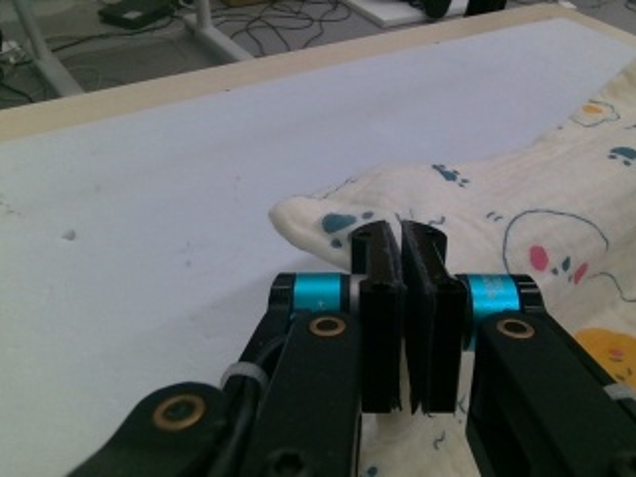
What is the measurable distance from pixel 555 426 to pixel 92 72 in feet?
6.164

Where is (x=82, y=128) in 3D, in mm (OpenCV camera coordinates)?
(-140, -66, 269)

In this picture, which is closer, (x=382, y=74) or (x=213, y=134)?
(x=213, y=134)

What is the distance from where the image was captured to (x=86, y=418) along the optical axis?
0.153m

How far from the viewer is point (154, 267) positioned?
0.651 feet

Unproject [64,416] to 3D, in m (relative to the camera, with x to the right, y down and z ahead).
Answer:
(-0.086, 0.061, 0.153)

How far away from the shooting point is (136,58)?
1700mm

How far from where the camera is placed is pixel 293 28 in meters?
1.982

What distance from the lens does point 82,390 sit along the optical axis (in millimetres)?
160

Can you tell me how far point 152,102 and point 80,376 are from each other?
0.194 meters

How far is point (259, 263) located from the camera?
202 mm

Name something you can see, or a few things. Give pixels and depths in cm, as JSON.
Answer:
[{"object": "cloth", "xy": [625, 199], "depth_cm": 16.9}]

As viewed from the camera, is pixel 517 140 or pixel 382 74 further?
pixel 382 74

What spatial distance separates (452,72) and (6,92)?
1.653m

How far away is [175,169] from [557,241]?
195mm

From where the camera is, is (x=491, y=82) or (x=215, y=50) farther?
(x=215, y=50)

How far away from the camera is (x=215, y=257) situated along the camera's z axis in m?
0.204

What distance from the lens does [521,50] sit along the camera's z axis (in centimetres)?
38.7
